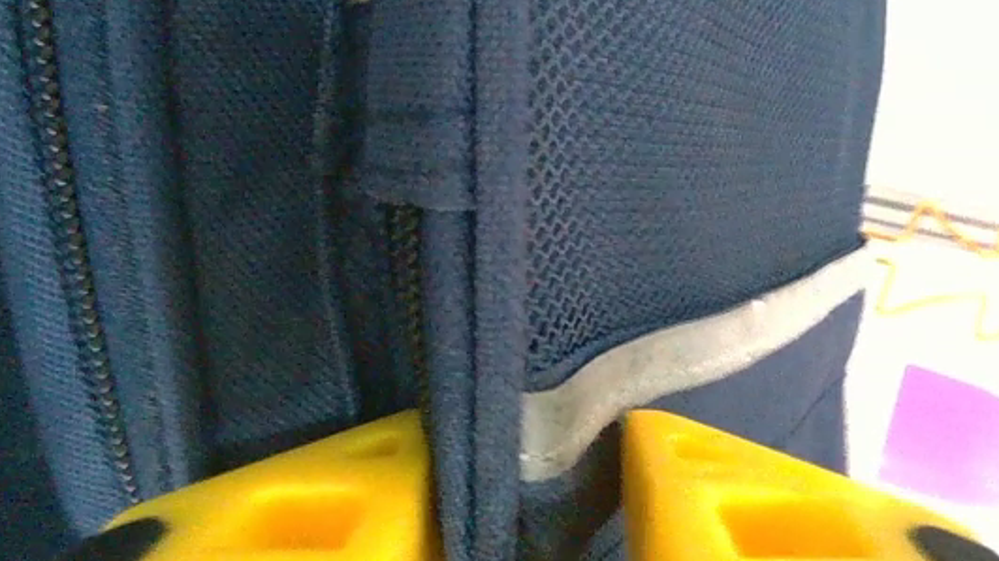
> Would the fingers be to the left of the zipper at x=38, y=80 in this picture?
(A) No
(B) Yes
A
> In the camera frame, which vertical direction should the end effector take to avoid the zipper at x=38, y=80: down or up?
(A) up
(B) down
B
